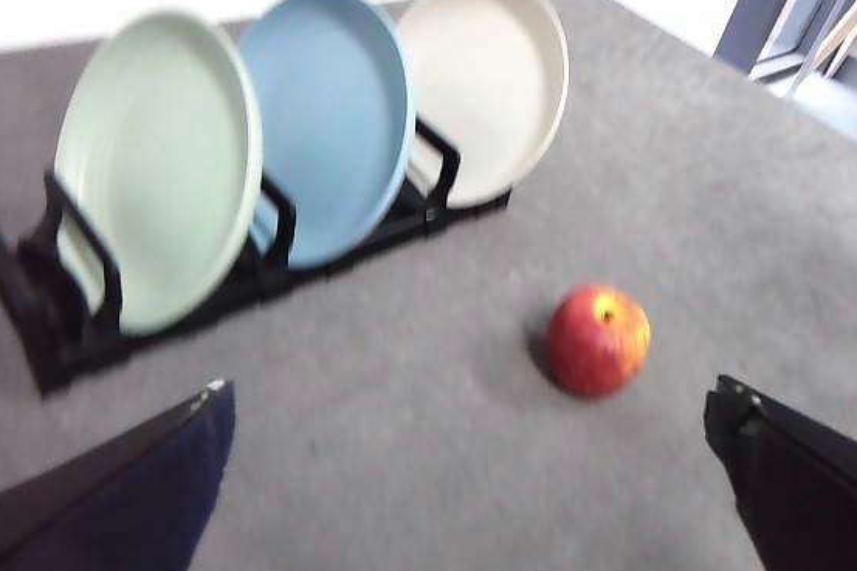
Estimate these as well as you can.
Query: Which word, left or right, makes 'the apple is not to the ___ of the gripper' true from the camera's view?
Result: left
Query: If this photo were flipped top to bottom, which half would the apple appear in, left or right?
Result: right
